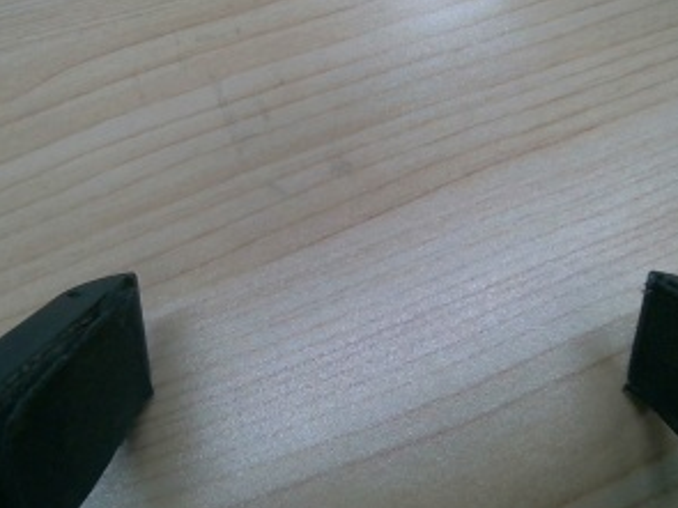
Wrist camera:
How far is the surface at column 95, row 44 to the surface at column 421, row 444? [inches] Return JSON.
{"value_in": 5.2}

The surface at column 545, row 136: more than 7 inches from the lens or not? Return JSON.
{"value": false}

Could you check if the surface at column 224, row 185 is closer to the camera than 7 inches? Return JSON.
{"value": true}

